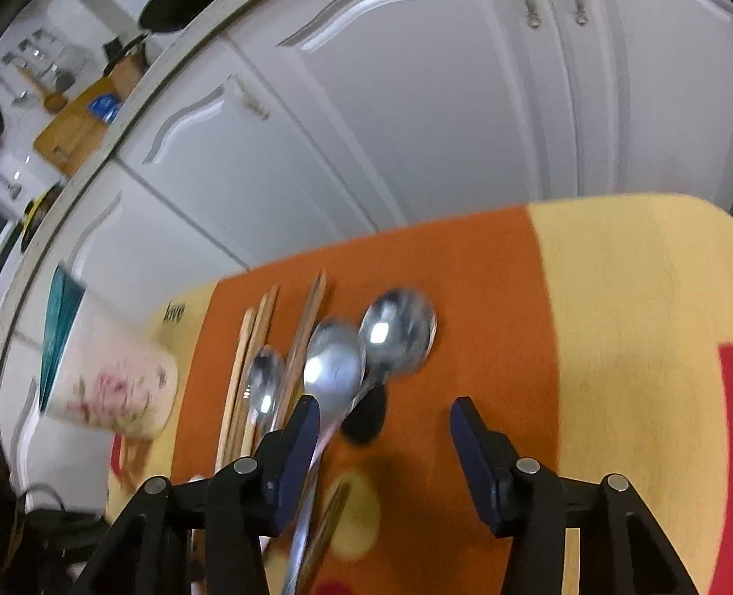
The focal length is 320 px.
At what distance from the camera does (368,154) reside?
1.731 ft

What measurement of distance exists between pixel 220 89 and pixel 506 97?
0.46 meters

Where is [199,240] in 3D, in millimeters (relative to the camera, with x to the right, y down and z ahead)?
(-462, -165, 785)

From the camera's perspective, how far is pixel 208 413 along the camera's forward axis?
7.71 inches

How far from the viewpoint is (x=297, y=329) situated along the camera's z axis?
17.8 centimetres

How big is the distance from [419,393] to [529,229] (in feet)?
0.33

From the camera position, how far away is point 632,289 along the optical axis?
0.10 m

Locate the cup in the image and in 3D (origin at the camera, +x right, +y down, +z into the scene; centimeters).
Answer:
(113, 391), at (-19.3, 6.5, 17.6)

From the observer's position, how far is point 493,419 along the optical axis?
0.11 m

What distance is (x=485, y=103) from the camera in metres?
0.39

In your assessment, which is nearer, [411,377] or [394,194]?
[411,377]

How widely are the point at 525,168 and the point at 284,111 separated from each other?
0.42 metres

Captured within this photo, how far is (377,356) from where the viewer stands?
0.14m

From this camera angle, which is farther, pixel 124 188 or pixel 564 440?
pixel 124 188

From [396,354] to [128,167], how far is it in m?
0.82

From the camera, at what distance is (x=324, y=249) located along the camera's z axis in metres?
0.22

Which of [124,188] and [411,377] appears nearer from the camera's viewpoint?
[411,377]

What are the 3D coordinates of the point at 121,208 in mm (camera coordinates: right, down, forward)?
(-584, -226, 571)
